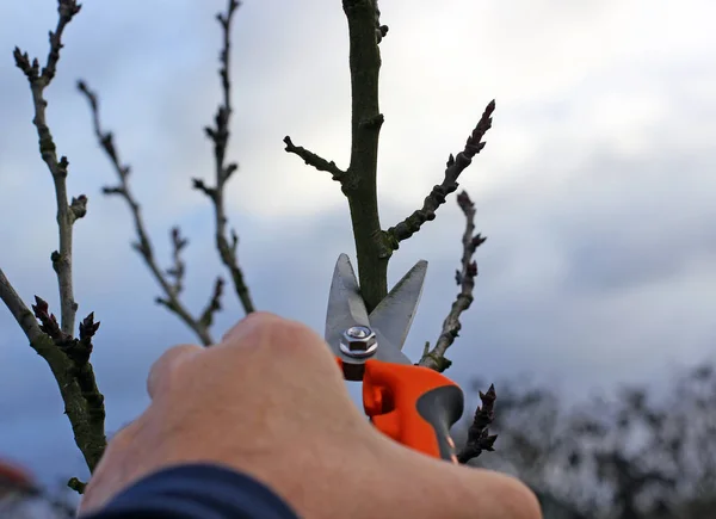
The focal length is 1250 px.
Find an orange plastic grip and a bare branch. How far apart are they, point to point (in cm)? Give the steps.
Orange plastic grip: at (413, 406), depth ≈ 55.6 cm
Bare branch: at (142, 232), depth ≈ 79.3 cm
Difference in the image plane ≈ 18.1 cm
Depth difference = 79.3 − 55.6 = 23.7 cm
Total distance = √(difference in the image plane² + depth difference²) = √(18.1² + 23.7²) = 29.8 cm
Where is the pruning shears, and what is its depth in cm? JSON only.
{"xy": [387, 364], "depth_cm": 59.8}
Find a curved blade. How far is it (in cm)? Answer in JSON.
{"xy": [344, 303], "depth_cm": 70.9}
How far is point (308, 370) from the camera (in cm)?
45.9
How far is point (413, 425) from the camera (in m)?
0.547
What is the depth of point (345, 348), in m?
0.650
